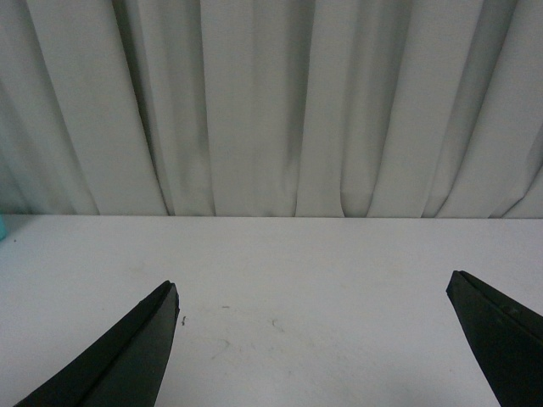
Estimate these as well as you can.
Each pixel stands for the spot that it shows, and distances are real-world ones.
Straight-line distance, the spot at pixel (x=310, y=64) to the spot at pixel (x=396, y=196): 269 mm.
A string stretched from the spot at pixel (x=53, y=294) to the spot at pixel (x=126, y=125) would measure 267 mm.
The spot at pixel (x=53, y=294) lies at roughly 465 mm from the camera.
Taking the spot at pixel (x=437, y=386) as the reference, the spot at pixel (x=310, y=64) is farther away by 107 mm.
